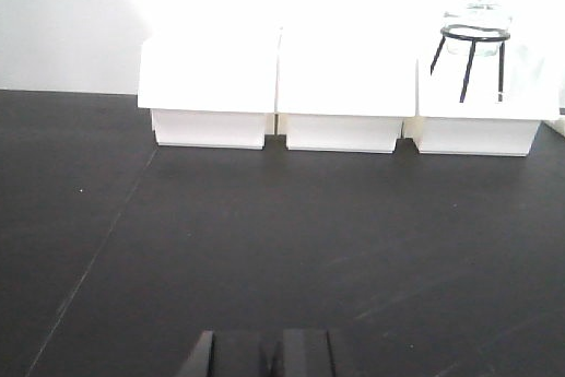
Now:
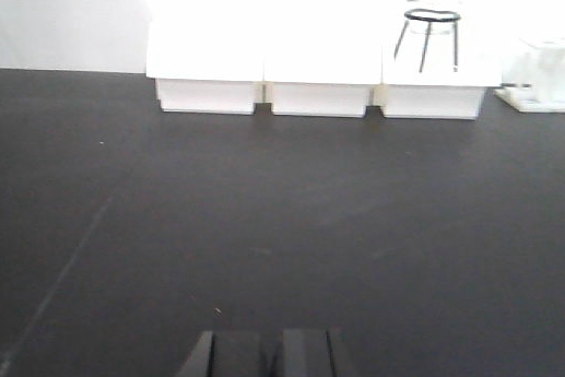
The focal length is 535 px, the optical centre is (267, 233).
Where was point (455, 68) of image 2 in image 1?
[500, 95]
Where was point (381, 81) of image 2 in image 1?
[417, 113]
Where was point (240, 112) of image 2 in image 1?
[248, 146]
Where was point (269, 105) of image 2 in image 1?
[282, 137]
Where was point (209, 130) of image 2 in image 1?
[211, 172]
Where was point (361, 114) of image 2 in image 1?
[391, 149]
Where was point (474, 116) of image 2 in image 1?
[525, 152]
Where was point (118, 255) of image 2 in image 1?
[84, 376]
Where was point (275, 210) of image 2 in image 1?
[294, 296]
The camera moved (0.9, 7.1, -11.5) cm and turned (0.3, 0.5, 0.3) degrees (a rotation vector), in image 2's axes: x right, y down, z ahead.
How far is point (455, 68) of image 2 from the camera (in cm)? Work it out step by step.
In image 1: (500, 95)
Lens distortion: small
Corrected for the turn = (500, 95) rotated by (-0.3, -0.5, -0.3) degrees = (493, 97)
Parallax in x = 493 − 455 = 38 px
Pixels from centre = 493 − 267 = 226 px
Depth = (focal length × move right − pixels from centre × move ahead) / parallax = (535 × 0.9 − 226 × (-11.5)) / 38 = (481.5 − (-2599)) / 38 = 3080.5 / 38 = 81.1 cm
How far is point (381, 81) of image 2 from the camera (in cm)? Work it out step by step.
In image 1: (417, 113)
Lens distortion: small
Corrected for the turn = (417, 113) rotated by (-0.3, -0.5, -0.3) degrees = (411, 115)
Parallax in y = 115 − 81 = 34 px
Pixels from centre = 115 − 233 = -118 px
Depth = (focal length × move down − pixels from centre × move ahead) / parallax = (535 × 7.1 − (-118) × (-11.5)) / 34 = (3798.5 − 1357) / 34 = 2441.5 / 34 = 71.8 cm
